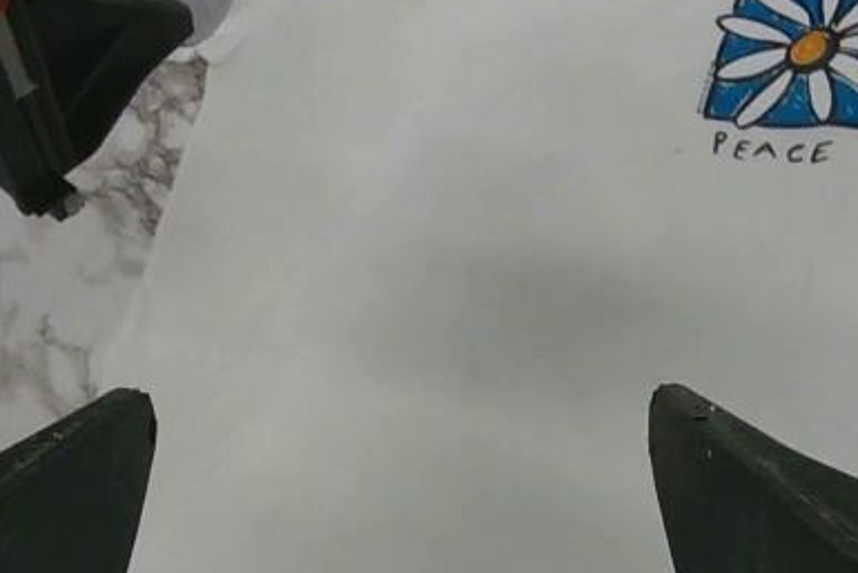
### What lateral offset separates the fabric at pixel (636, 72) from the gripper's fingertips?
10.4 cm right.

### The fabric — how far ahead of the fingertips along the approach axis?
About 26.1 cm.

